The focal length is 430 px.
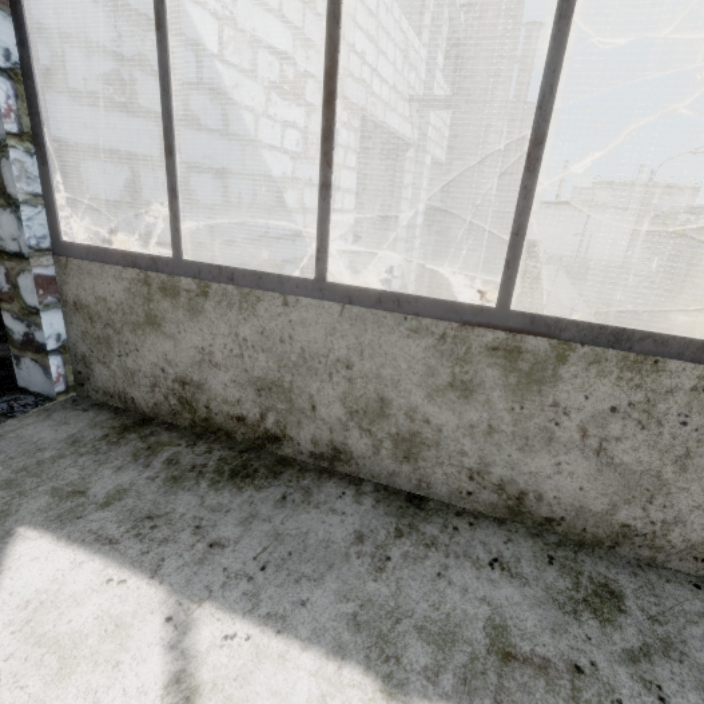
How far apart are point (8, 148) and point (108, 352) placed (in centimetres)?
100

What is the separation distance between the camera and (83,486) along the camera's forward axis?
1758mm

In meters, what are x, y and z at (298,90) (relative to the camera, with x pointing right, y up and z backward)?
(-0.50, 2.45, -4.13)

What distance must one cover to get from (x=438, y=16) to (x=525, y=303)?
993 inches

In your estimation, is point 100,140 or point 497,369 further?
point 100,140

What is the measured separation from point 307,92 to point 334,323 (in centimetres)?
350

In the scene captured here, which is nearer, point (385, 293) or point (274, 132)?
point (385, 293)

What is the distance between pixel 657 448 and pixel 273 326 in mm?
1544

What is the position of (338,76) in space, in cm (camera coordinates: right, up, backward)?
(-4, 94, -151)

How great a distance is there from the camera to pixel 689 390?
1.37m

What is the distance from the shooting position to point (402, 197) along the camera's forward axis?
8.51 metres

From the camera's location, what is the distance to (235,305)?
1930 millimetres

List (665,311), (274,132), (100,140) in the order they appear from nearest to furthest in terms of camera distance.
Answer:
(100,140) → (274,132) → (665,311)

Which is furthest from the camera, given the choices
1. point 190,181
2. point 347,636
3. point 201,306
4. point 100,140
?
point 190,181

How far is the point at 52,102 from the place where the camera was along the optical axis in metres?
2.14

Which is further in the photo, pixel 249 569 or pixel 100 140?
pixel 100 140

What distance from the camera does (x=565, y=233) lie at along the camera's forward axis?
219 feet

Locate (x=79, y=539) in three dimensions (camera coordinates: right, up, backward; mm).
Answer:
(-954, -659, -1497)

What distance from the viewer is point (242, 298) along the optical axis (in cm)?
191

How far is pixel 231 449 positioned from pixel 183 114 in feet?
7.38

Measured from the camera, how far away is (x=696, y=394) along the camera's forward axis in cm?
137

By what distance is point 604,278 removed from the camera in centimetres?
4857

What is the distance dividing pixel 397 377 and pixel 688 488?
1.10 metres
